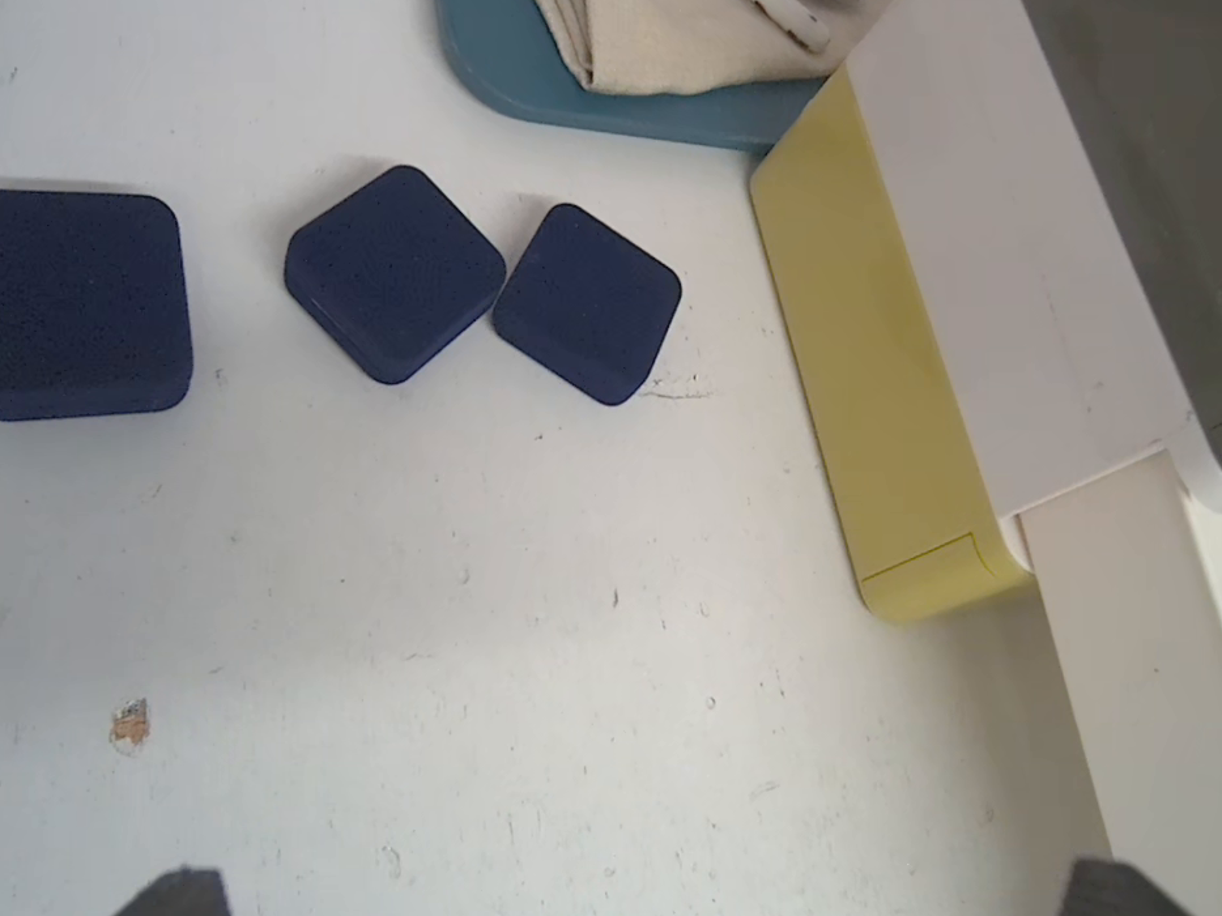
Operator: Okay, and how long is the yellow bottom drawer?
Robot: 18.8 cm
